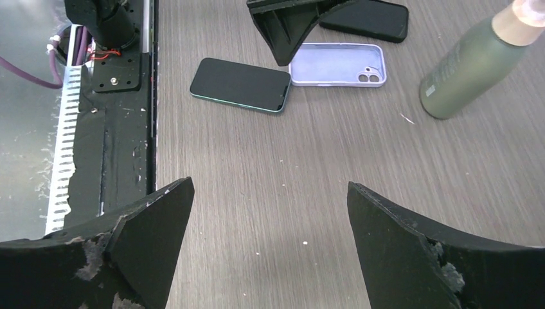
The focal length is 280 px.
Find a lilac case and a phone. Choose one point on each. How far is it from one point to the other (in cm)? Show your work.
Lilac case: pixel (330, 64), depth ≈ 44.3 cm
Phone: pixel (229, 83), depth ≈ 42.2 cm
Gap in the image plane ≈ 16.1 cm
Depth gap = 44.3 - 42.2 = 2.1 cm
Total distance = √(gap in the image plane² + depth gap²) = √(16.1² + 2.1²) = 16.2 cm
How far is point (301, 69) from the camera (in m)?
0.439
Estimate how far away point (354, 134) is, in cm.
40.9
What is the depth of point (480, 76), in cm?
32.6
